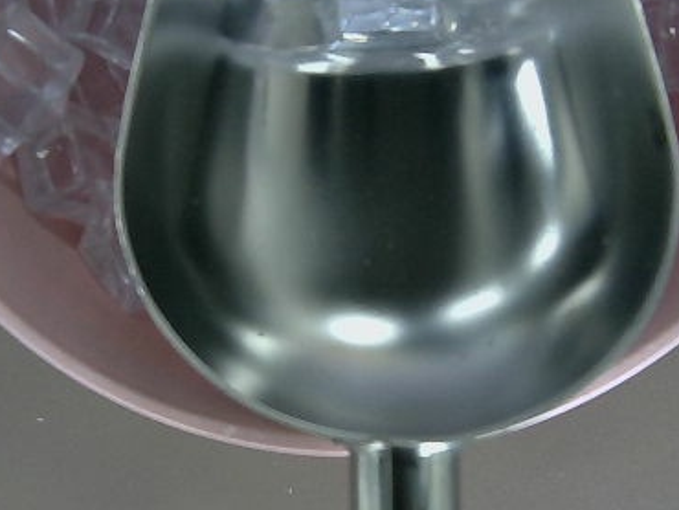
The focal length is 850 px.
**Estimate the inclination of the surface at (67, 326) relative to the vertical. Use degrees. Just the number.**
24

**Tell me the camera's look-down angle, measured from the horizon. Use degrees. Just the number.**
86

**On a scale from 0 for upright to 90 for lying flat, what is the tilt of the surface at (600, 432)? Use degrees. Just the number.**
90

